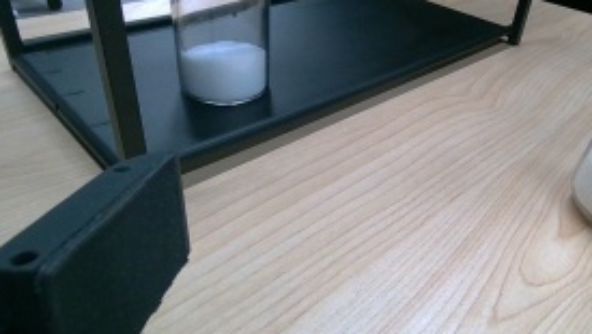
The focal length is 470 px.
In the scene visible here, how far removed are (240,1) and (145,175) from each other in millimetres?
210

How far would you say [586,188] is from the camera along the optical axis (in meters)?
0.223

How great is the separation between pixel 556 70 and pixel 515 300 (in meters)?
0.304

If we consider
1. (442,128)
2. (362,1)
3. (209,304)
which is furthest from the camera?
(362,1)

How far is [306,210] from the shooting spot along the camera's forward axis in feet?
0.777

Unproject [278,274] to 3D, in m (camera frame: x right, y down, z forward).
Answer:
(-0.006, 0.045, 0.202)

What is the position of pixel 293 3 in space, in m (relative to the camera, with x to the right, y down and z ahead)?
(-0.002, -0.180, 0.509)

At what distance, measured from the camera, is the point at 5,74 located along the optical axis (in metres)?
0.357

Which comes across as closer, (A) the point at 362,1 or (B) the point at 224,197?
(B) the point at 224,197

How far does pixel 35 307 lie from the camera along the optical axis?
0.198 ft

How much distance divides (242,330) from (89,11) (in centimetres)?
12.9

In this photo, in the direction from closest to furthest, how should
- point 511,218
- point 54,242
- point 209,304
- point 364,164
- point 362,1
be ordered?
point 54,242 → point 209,304 → point 511,218 → point 364,164 → point 362,1

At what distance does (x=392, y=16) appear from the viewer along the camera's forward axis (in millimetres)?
484

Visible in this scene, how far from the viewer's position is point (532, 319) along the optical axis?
181 mm

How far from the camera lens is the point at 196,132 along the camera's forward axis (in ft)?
0.908

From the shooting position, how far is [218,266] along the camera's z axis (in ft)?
0.677

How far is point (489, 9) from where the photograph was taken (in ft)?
1.889

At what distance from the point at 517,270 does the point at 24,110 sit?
299mm

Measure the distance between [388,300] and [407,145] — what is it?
0.407 ft

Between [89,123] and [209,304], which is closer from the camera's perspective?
[209,304]

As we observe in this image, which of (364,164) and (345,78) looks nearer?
(364,164)

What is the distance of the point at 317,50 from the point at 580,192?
0.773 ft

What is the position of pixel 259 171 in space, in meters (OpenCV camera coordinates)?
(-0.019, 0.002, 0.263)
